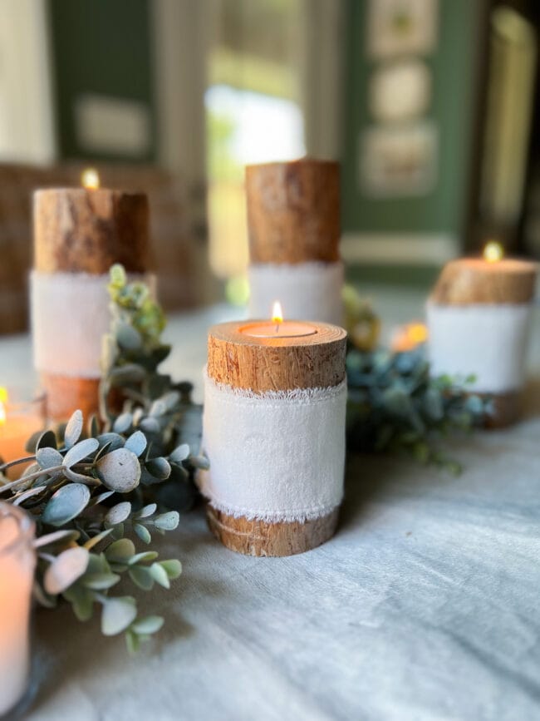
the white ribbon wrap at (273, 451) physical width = 6.8 cm
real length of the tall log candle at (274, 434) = 11.2 cm
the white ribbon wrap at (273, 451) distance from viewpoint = 41.4 cm
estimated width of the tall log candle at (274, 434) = 6.8 cm
